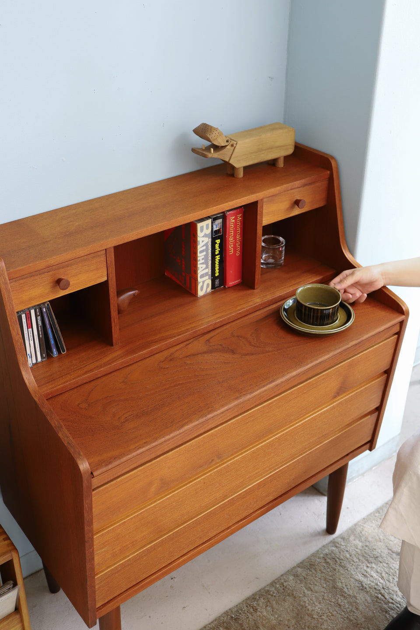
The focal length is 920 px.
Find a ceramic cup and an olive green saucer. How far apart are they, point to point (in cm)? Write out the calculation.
Ceramic cup: pixel (317, 304), depth ≈ 212.5 cm
Olive green saucer: pixel (316, 329), depth ≈ 204.8 cm
Gap in the image plane ≈ 5.8 cm
Depth gap = 212.5 - 204.8 = 7.7 cm
Straight-line distance = √(gap in the image plane² + depth gap²) = √(5.8² + 7.7²) = 9.6 cm
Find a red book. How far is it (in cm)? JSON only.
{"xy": [233, 246], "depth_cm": 212.0}
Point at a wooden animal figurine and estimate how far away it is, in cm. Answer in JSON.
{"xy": [246, 145], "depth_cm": 210.8}
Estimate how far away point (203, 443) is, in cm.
185.3
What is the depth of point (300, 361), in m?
1.968
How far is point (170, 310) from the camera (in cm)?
207.7
